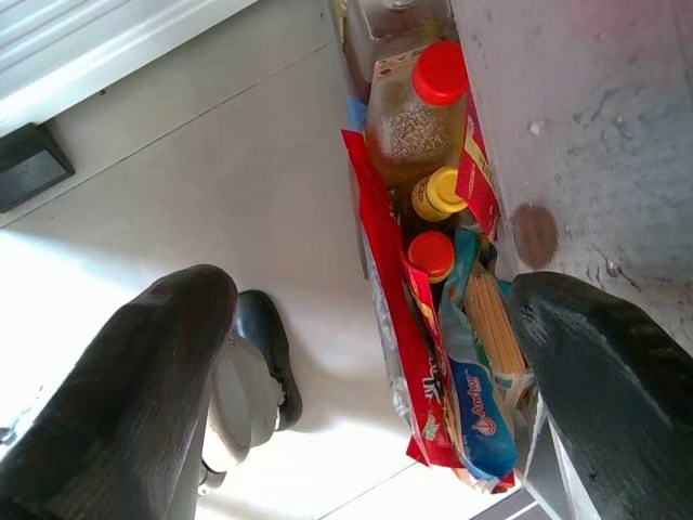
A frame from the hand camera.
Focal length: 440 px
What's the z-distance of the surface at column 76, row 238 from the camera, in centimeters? I'd estimate 63.8 centimeters.
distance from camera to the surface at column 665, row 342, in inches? It's roughly 2.5 inches from the lens.
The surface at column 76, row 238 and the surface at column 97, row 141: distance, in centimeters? It's about 14.6 centimeters.
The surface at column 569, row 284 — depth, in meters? Approximately 0.083 meters.
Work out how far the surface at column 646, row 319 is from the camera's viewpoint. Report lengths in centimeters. I'd estimate 6.8 centimeters.
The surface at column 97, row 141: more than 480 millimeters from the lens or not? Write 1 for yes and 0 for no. 1
